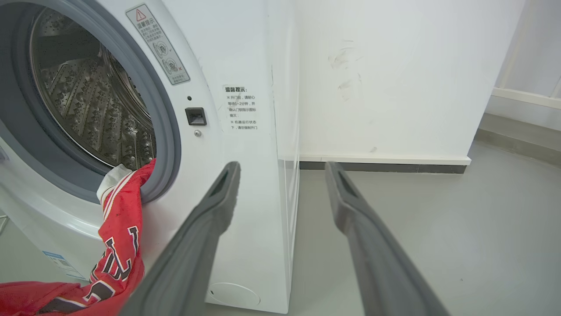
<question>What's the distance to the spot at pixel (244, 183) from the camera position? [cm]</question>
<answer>approximately 28.6 centimetres</answer>
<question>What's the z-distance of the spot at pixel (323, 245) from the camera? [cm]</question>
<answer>approximately 65.8 centimetres</answer>
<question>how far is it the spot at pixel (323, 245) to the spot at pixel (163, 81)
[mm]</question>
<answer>approximately 606 millimetres</answer>
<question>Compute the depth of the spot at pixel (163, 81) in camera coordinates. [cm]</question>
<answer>approximately 24.9 centimetres</answer>
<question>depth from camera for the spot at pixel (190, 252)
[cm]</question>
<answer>approximately 6.5 centimetres</answer>
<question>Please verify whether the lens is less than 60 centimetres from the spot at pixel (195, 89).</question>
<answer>yep</answer>
